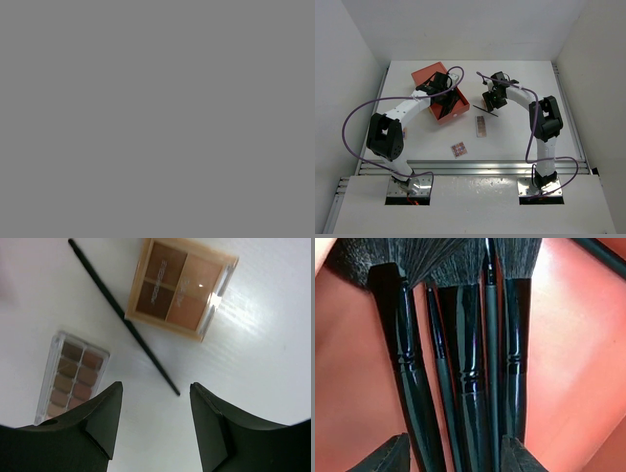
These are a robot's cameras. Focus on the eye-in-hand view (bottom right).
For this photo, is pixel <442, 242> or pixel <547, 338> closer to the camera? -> pixel <442, 242>
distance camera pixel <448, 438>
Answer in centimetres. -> 18.7 cm
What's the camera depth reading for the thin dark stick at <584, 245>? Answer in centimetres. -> 17.1 cm
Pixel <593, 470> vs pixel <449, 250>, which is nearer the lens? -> pixel <449, 250>
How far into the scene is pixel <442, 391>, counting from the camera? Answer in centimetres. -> 18.1 cm
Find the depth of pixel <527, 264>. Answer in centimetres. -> 16.7 cm
